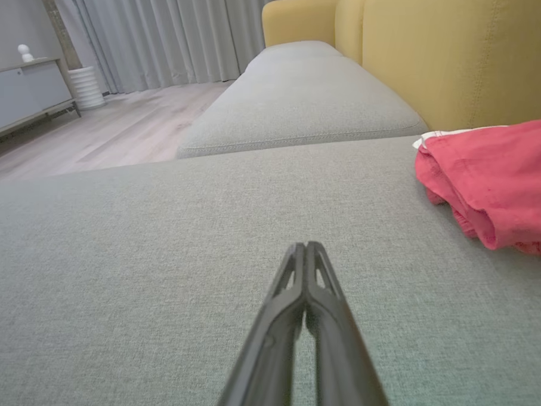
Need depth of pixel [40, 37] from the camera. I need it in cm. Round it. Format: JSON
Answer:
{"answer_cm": 291}
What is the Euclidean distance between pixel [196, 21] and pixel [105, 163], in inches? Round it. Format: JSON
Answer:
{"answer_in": 97}
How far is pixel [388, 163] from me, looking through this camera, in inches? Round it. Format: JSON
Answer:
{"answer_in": 13}
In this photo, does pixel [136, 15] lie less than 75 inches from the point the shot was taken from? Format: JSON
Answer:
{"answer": false}
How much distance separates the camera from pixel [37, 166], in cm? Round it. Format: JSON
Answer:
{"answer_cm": 182}
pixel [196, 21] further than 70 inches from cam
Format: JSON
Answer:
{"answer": true}
